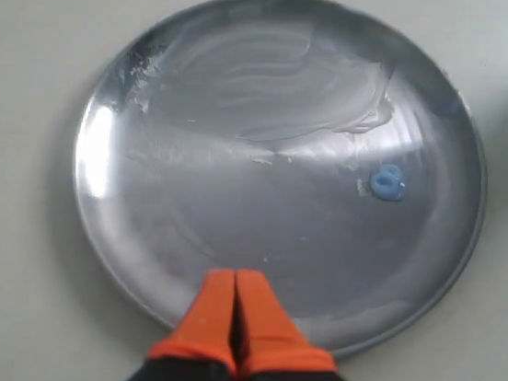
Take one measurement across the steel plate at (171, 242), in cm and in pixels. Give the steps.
Real span ≈ 25.8 cm
Edge pixels: (76, 130), (484, 209)
Span in pixels = √((484 - 76)² + (209 - 130)²) = 416 px
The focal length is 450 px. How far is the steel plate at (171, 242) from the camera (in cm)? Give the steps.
Depth = focal length · real span / span in pixels = 450 · 25.8 / 416 = 27.9 cm
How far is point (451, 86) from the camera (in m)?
0.309
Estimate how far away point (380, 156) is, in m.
0.302
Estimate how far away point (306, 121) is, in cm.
31.2
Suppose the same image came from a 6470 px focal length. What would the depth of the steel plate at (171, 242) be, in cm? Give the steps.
Depth = focal length · real span / span in pixels = 6470 · 25.8 / 416 = 401.3 cm
